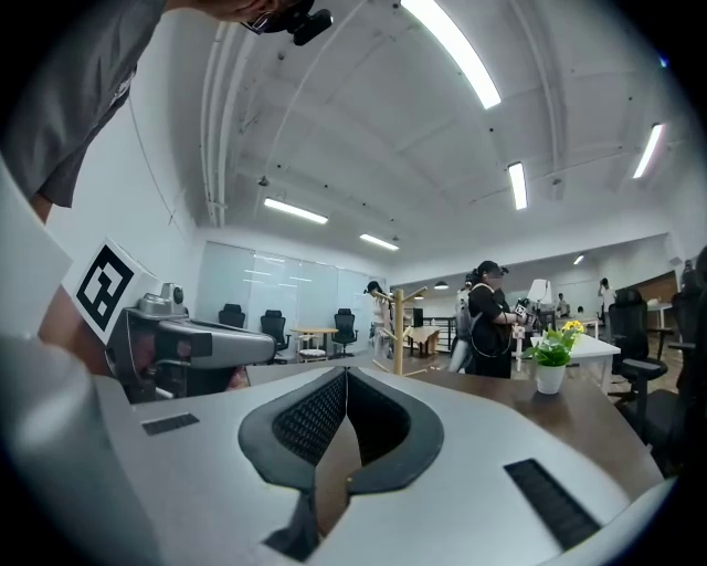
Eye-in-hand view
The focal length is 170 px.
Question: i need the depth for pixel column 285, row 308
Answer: Pixel column 285, row 308 has a depth from the camera of 3.56 meters.

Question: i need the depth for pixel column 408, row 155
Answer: Pixel column 408, row 155 is at a depth of 2.42 meters.

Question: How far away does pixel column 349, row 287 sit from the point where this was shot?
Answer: As far as I can tell, pixel column 349, row 287 is 4.70 meters from the camera.

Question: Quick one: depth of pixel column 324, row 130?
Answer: As far as I can tell, pixel column 324, row 130 is 2.07 meters from the camera.

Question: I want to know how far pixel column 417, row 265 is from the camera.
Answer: The z-distance from the camera to pixel column 417, row 265 is 5.00 meters.

